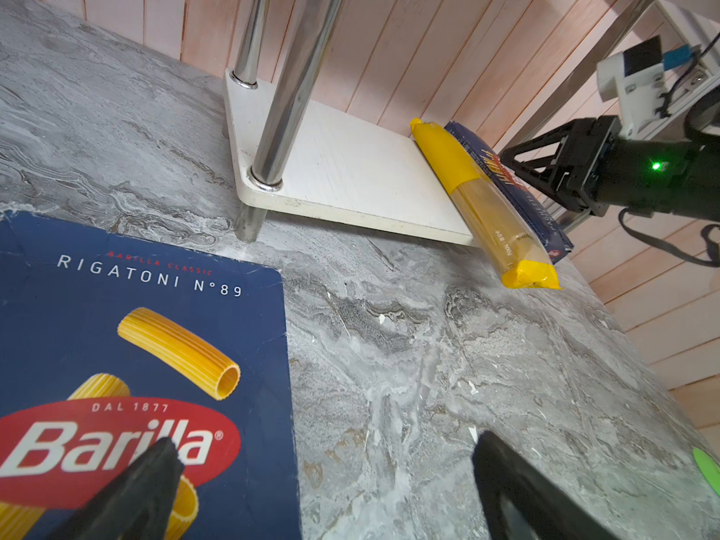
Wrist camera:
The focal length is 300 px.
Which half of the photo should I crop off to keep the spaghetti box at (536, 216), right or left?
left
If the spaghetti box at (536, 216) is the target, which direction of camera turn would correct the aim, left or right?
right
